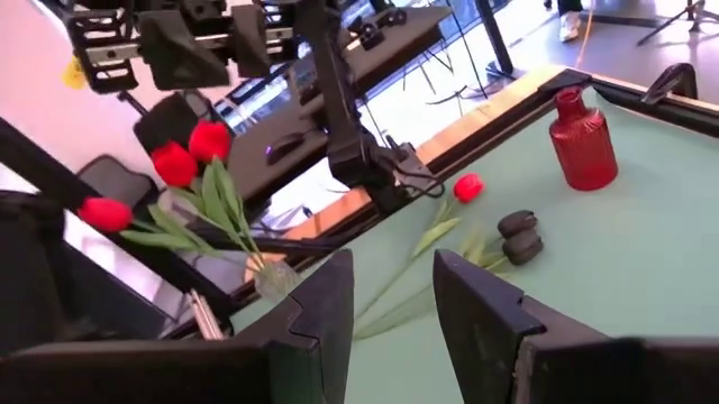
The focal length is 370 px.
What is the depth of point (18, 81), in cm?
282.4
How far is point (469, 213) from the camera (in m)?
0.538
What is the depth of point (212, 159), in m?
0.404
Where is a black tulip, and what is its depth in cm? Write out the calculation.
Position in the image: (522, 246)
Edge pixels: (506, 257), (538, 236)
Span in pixels = sqrt((538 - 506)^2 + (257 - 236)^2) = 38 px
True span ≈ 4.4 cm
Depth = focal length * true span / span in pixels = 370 * 4.4 / 38 = 42.8 cm
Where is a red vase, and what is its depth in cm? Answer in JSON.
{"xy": [578, 129], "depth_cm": 41.1}
